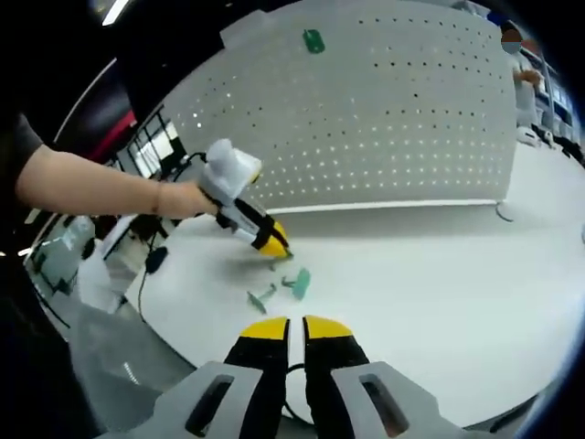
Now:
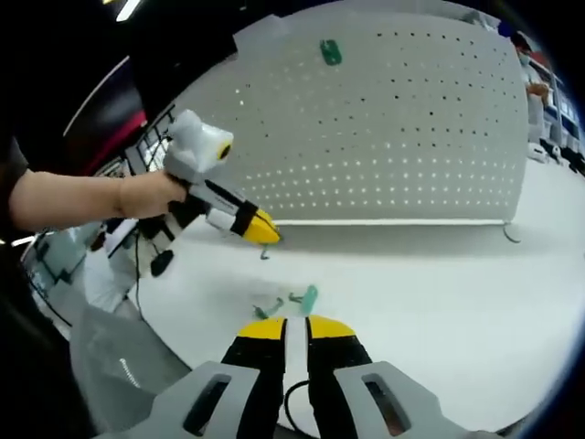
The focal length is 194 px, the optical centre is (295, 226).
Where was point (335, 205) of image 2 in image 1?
[325, 190]
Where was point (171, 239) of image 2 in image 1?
[165, 236]
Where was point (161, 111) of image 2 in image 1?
[150, 111]
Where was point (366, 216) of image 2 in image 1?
[356, 200]
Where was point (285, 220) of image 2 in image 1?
[276, 209]
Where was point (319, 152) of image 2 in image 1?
[306, 139]
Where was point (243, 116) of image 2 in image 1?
[230, 108]
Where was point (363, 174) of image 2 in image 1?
[350, 158]
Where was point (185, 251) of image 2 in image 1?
[179, 247]
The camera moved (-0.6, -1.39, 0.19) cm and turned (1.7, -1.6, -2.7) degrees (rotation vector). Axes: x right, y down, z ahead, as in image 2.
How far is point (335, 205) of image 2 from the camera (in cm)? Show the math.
Same point in image 1: (325, 190)
Lens distortion: small
Corrected for the turn = (325, 190) rotated by (-1.7, 1.6, 2.7) degrees = (332, 197)
Shift in y = 197 - 205 = -8 px, too small to triangulate
Depth ≈ 36.8 cm
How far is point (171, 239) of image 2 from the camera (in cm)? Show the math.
Same point in image 1: (165, 236)
Lens distortion: too large to triangulate
Depth ≈ 87.7 cm
